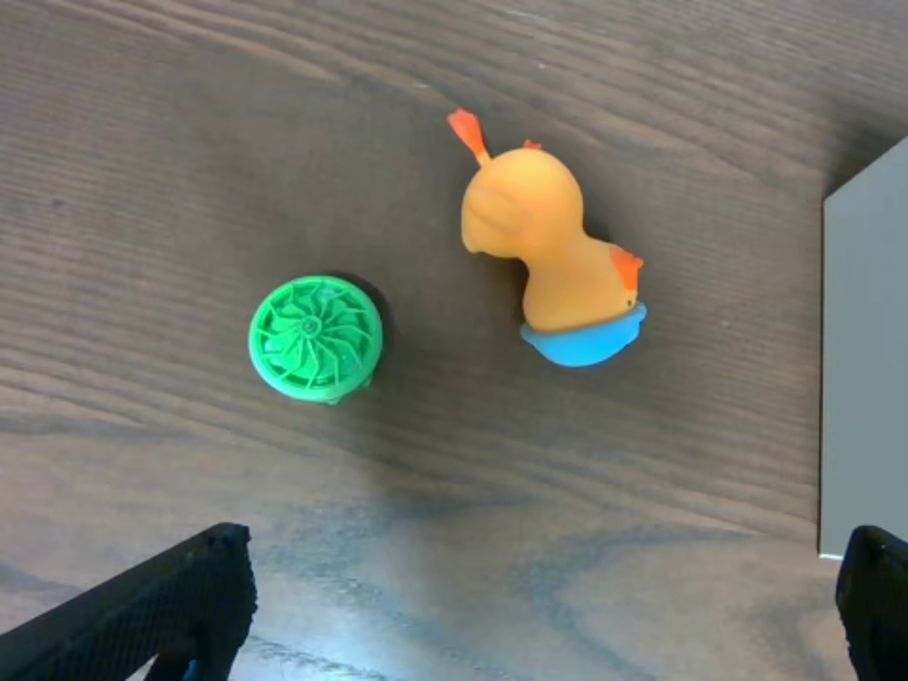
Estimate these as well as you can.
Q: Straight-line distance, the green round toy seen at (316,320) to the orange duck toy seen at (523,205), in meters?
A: They're about 0.095 m apart.
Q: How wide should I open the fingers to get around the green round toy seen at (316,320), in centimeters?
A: 5.2 cm
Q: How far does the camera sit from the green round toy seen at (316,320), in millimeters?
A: It's about 245 mm away.
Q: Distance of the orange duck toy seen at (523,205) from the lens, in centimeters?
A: Depth: 25.1 cm.
